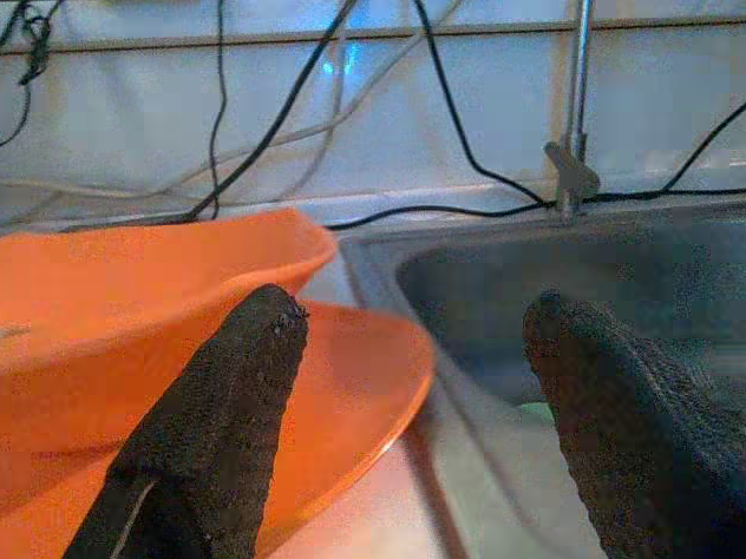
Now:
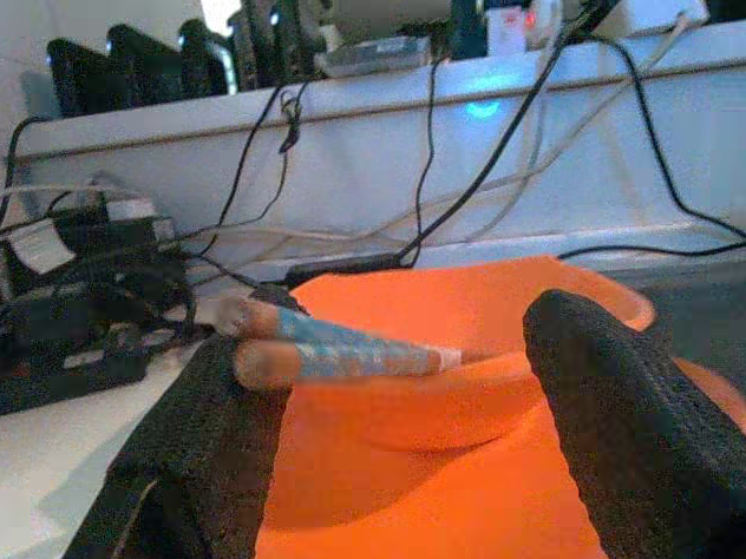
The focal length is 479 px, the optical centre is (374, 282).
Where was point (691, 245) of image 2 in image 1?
[492, 206]
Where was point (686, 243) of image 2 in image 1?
[488, 204]
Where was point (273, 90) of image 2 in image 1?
[16, 4]
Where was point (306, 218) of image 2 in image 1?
[81, 171]
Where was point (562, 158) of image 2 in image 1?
[368, 113]
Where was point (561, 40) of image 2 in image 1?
out of view
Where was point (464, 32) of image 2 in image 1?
out of view
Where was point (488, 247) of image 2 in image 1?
[295, 206]
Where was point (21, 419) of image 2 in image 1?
out of view
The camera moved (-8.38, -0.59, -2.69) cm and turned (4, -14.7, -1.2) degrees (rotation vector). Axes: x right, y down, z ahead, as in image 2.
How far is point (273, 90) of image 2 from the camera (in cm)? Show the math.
Same point in image 1: (16, 4)
Lens distortion: small
Without the rotation = (16, 4) rotated by (-4, 14.7, 1.2) degrees = (192, 75)
Shift in x = 192 - 273 = -81 px
Pixels from centre = 192 - 374 = -182 px
Depth = (focal length * move right - pixels from centre * move ahead) / shift = (479 * (-8.38) - (-182) * (-2.69)) / (-81) = (-4014.02 - 489.58) / (-81) = -4503.6 / (-81) = 55.6 cm
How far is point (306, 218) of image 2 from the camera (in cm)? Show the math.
Same point in image 1: (81, 171)
Lens distortion: small
Without the rotation = (81, 171) rotated by (-4, 14.7, 1.2) degrees = (234, 212)
Shift in x = 234 - 306 = -72 px
Pixels from centre = 234 - 374 = -140 px
Depth = (focal length * move right - pixels from centre * move ahead) / shift = (479 * (-8.38) - (-140) * (-2.69)) / (-72) = (-4014.02 - 376.6) / (-72) = -4390.62 / (-72) = 61.0 cm
